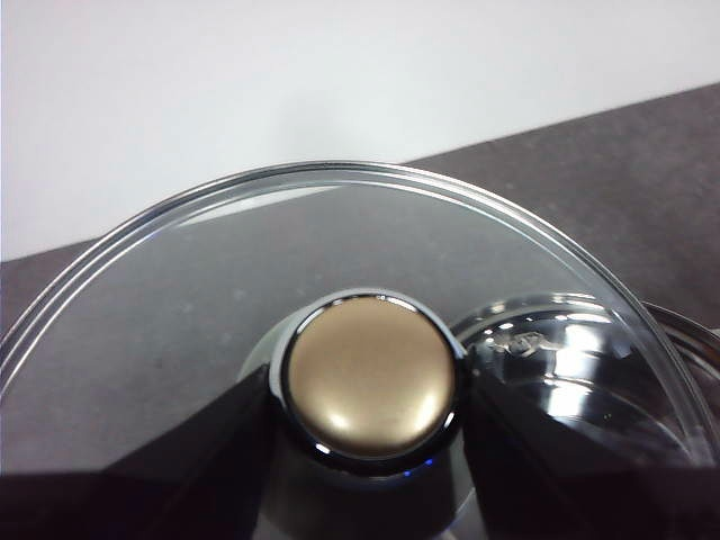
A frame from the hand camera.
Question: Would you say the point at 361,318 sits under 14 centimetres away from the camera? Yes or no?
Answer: Yes

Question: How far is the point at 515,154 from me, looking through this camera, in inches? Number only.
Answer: 31.5

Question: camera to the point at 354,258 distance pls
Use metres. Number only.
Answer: 0.671

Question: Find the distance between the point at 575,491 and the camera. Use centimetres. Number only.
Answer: 7.1

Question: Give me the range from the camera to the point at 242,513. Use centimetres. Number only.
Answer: 10.4

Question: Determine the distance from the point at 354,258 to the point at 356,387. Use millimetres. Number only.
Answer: 572

